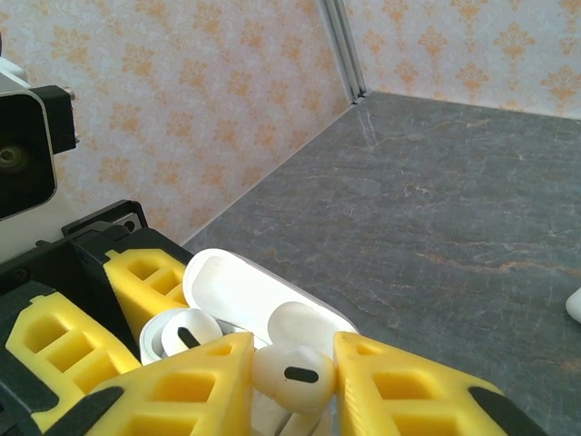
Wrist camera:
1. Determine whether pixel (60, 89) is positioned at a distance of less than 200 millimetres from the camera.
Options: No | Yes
Yes
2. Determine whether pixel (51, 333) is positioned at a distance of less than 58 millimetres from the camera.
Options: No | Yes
No
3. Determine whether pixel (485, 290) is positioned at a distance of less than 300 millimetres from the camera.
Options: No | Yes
No
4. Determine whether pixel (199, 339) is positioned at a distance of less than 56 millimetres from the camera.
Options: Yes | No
No
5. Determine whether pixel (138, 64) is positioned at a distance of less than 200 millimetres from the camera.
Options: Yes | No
No
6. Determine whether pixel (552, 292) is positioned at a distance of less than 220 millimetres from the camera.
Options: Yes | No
No
